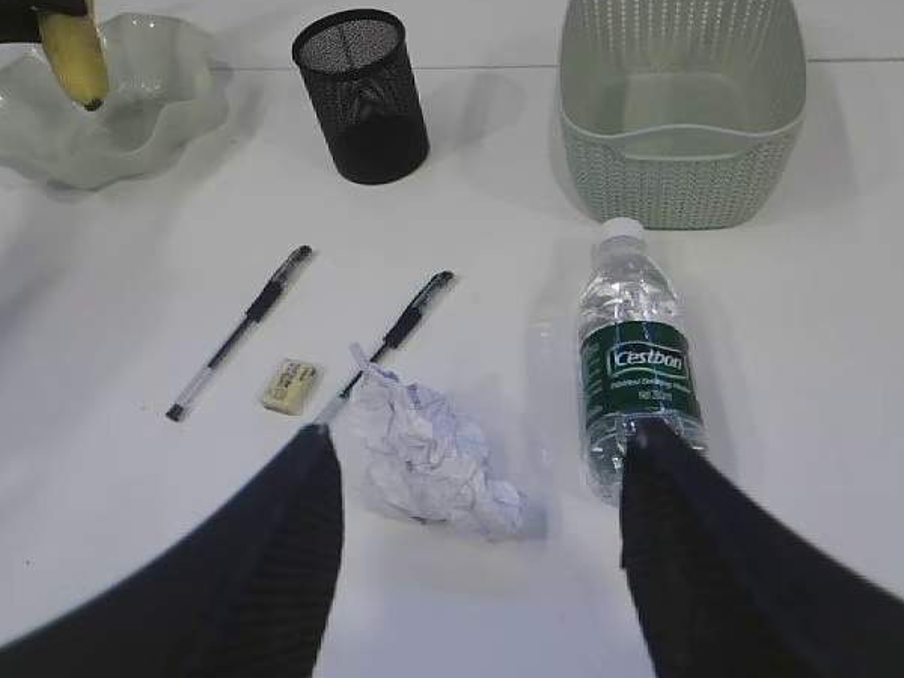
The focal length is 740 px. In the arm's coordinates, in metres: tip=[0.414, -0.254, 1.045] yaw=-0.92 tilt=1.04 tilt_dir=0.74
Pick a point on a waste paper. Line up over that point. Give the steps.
Waste paper: at (428, 460)
Where the gripper would land: (551, 676)
Gap right in the image: about -0.053 m
Gap up in the image: about 0.092 m
Image right, in the arm's axes = (cos(yaw), sin(yaw)) = (cos(-0.92), sin(-0.92)) = (0.606, -0.796)
Image up, in the arm's axes = (-sin(yaw), cos(yaw)) = (0.796, 0.606)
Move = gap right * image right + gap up * image up = -0.053 * (0.606, -0.796) + 0.092 * (0.796, 0.606) = (0.041, 0.098) m
New position = tip + move = (0.414, -0.254) + (0.041, 0.098) = (0.455, -0.156) m
Length of the move = sqrt(0.041^2 + 0.098^2) = 0.106 m
Already lined up (within 0.02 m)? 0.106 >= 0.02, so no
